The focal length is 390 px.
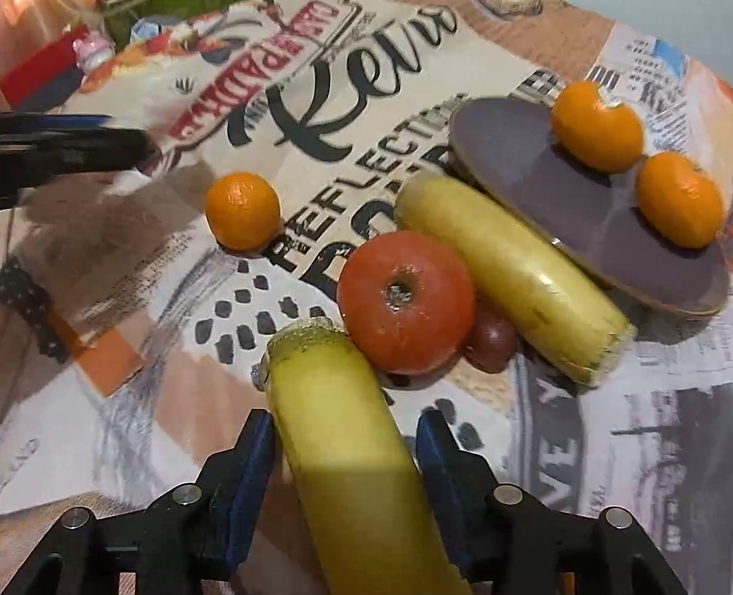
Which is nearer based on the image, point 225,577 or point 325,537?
point 225,577

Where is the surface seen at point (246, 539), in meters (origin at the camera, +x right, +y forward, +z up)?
(-0.026, 0.071, -0.054)

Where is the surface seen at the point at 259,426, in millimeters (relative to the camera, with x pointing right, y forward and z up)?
(-30, 100, -36)

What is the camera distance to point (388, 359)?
122 millimetres

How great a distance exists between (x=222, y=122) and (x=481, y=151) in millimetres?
162

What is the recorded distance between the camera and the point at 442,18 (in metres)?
0.303

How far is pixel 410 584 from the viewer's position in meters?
0.074

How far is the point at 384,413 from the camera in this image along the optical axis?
10.8 centimetres

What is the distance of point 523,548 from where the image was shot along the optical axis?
0.056 meters

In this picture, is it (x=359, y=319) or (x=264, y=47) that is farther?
(x=264, y=47)

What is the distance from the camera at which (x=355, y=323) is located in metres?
0.122

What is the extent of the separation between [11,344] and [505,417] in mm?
249

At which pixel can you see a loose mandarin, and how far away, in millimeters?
(243, 211), 161 millimeters

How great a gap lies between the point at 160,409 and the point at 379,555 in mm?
93

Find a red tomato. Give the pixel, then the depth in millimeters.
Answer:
(405, 302), 116 millimeters

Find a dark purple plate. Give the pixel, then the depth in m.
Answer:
[551, 177], 0.208 m

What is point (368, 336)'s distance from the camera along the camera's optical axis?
0.121 metres

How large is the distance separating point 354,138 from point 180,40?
213 millimetres

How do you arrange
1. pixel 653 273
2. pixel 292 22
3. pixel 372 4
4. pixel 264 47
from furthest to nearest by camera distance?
pixel 372 4
pixel 292 22
pixel 264 47
pixel 653 273

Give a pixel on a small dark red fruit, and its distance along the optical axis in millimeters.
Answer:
(492, 343), 138 millimeters

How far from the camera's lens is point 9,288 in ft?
0.536
